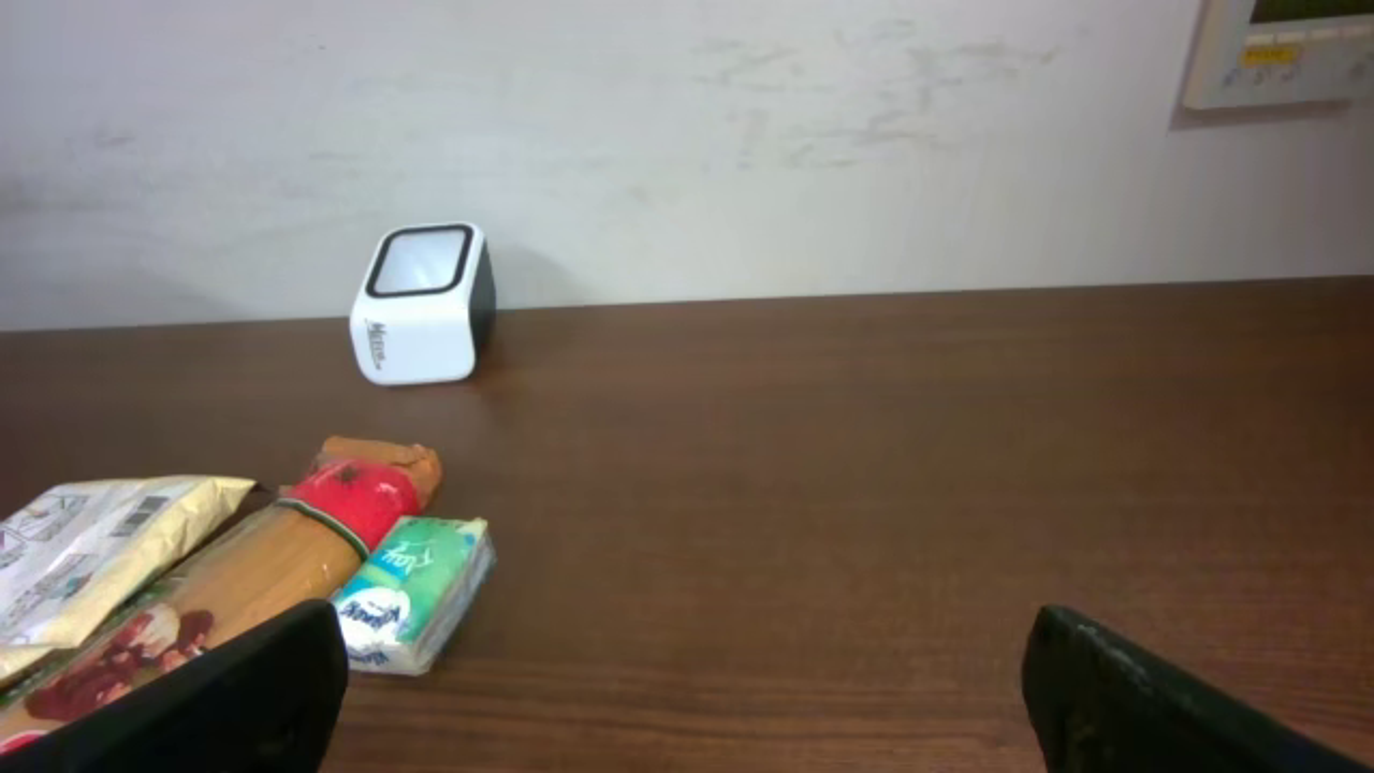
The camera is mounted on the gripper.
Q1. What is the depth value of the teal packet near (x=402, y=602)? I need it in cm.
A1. Approximately 29.9 centimetres.

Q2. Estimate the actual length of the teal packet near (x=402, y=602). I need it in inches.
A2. Approximately 3.0 inches.

